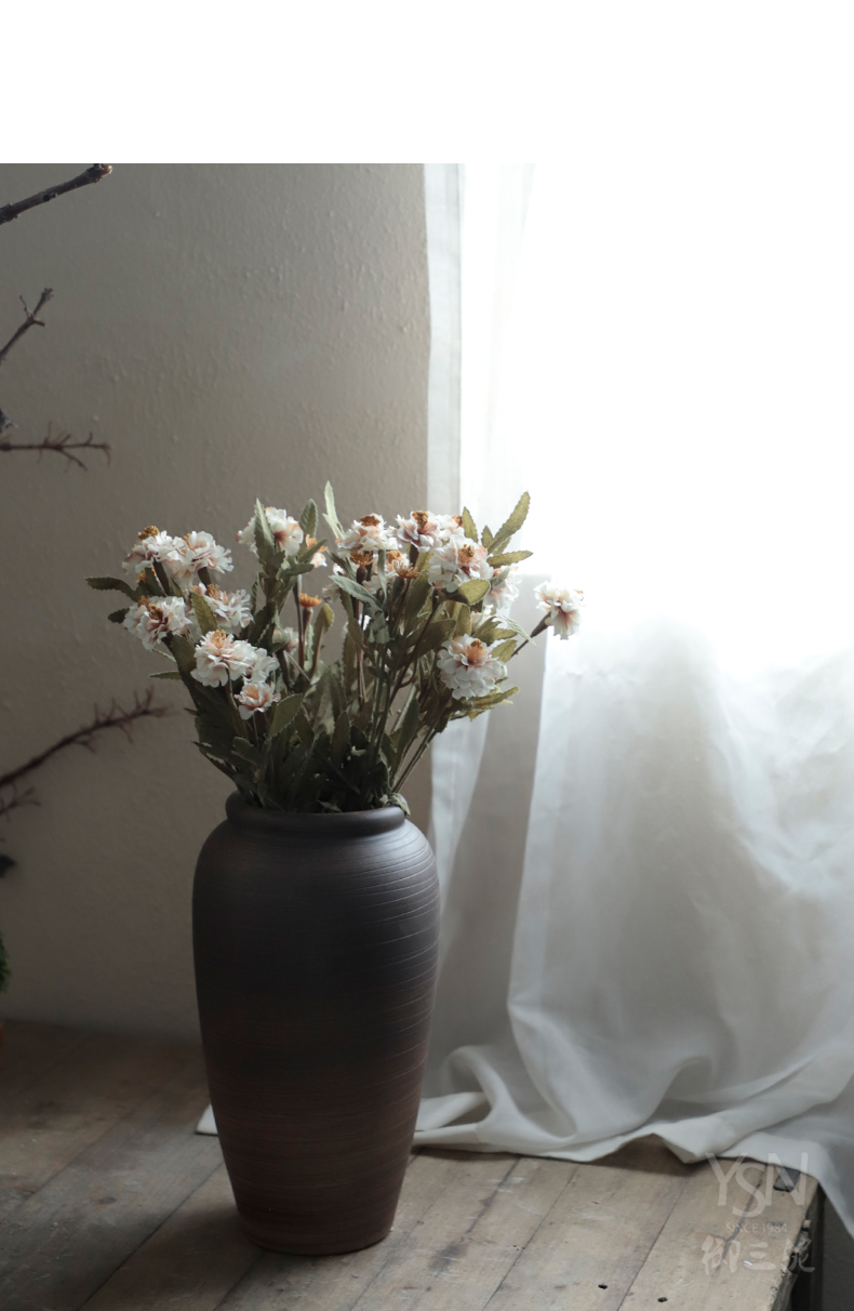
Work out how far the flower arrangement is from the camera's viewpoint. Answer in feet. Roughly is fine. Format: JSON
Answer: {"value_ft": 4}
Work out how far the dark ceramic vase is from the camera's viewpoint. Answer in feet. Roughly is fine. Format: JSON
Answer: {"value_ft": 4}
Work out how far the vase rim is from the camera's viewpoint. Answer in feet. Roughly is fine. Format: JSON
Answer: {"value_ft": 4}
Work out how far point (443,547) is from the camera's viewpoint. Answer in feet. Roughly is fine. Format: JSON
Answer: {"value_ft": 4}
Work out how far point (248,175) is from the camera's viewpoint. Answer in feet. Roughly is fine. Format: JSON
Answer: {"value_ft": 5}
